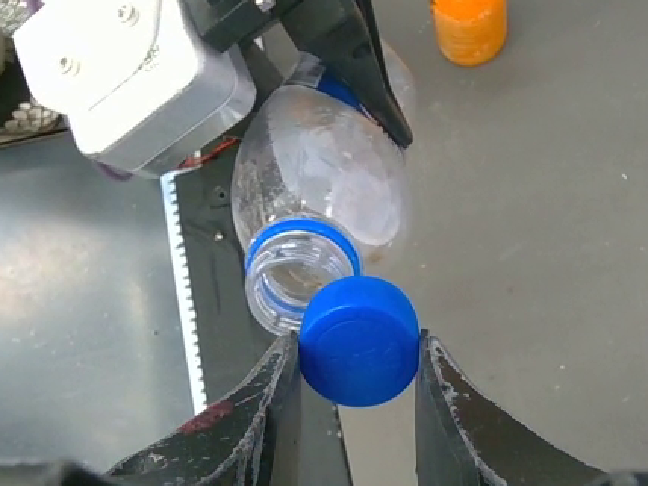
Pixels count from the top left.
Pixel (448, 21) appears at a camera distance of forty-eight centimetres.
Pixel (158, 188) appears at a camera distance of sixty centimetres.
Looking through the camera, pixel (432, 382) is about eleven centimetres away.
Pixel (123, 105) appears at a camera distance of fourteen centimetres.
